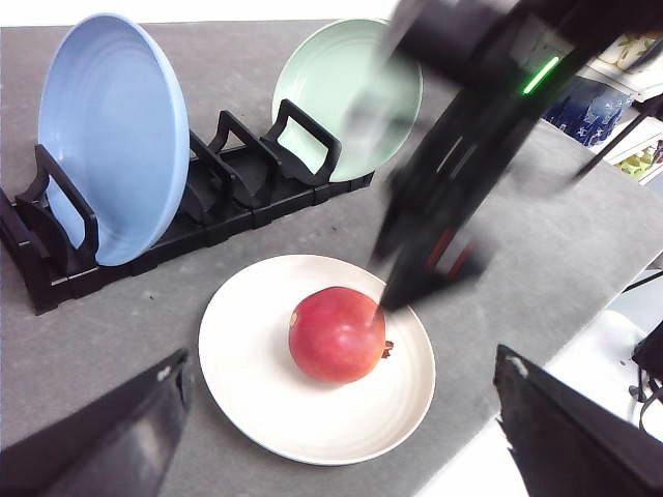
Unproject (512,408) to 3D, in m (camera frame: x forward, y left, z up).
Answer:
(0.111, -0.039, -0.038)

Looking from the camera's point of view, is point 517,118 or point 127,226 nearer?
point 517,118

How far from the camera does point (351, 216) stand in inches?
22.79

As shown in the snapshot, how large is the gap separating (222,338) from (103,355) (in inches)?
3.58

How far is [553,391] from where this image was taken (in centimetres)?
10.0

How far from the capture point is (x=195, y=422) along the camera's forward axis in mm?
357

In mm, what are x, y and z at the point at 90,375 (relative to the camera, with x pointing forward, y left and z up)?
(359, 193, -97)

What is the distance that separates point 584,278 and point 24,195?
0.643 m

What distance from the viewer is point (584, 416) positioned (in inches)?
3.54

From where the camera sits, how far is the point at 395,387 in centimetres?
41.1

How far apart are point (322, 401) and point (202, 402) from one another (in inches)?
3.78

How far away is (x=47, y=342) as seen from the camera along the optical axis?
36.7cm

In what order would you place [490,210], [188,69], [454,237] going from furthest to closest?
[188,69], [490,210], [454,237]

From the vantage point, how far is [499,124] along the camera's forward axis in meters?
0.269

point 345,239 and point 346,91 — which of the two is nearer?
point 345,239

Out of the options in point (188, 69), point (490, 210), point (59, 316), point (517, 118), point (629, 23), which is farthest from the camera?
point (188, 69)

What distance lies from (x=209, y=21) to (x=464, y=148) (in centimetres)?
77.1

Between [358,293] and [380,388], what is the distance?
0.086m

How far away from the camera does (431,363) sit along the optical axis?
0.415 meters

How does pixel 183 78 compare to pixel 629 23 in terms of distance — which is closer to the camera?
pixel 629 23

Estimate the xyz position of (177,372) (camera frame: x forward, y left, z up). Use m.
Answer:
(0.110, 0.039, -0.029)

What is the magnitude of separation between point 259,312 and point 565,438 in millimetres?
366

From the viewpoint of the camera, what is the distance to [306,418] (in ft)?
1.238
